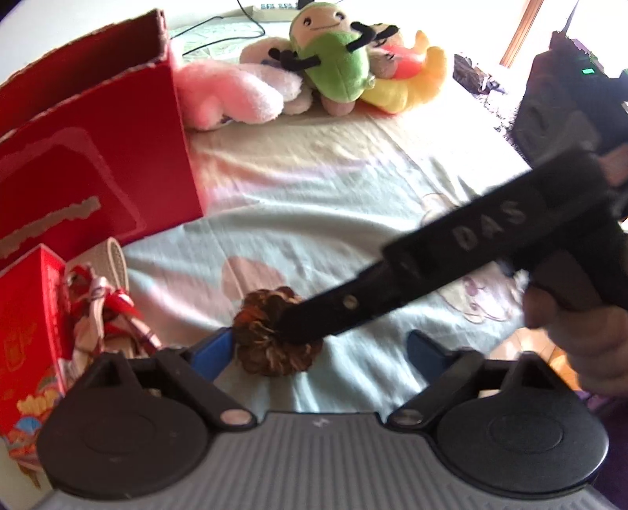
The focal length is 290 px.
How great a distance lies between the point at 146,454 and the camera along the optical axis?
43mm

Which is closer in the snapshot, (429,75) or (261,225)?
(261,225)

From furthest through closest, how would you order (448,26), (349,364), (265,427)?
1. (448,26)
2. (349,364)
3. (265,427)

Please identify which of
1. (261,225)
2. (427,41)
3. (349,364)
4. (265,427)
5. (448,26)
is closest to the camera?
(265,427)

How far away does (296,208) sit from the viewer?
0.741 feet

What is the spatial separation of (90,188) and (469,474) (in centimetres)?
21.5

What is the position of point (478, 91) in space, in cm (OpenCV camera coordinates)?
(50.5, -55.1, 72.6)

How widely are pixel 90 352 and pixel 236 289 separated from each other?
10.5cm

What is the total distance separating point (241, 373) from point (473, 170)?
11.83 inches

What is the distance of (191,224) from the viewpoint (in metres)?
0.209

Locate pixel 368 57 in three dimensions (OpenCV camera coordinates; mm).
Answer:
(49, -217, 252)

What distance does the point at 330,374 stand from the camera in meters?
0.170

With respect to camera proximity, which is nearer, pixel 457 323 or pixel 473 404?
pixel 473 404

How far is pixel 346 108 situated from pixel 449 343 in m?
0.252

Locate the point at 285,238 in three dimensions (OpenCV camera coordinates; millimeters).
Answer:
(-27, -18, 212)

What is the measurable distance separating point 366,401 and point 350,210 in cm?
14.4

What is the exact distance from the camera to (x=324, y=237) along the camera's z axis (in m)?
0.216

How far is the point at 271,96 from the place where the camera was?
0.211 metres

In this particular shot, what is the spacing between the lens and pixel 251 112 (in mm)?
211

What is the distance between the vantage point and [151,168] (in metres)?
0.157

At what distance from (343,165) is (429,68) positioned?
0.554ft

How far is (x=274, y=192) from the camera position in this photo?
0.763ft

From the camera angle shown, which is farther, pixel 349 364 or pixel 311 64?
pixel 311 64
